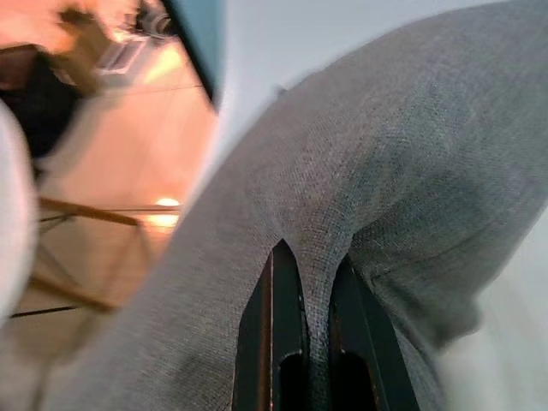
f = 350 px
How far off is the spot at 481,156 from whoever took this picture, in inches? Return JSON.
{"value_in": 4}

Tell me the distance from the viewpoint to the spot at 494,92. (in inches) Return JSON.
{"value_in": 5}

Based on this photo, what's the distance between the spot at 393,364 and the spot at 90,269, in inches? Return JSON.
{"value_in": 37}

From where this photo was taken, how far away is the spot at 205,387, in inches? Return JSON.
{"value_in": 4}

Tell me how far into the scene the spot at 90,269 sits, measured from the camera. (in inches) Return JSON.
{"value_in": 34}

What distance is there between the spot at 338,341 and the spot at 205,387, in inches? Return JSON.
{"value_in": 2}

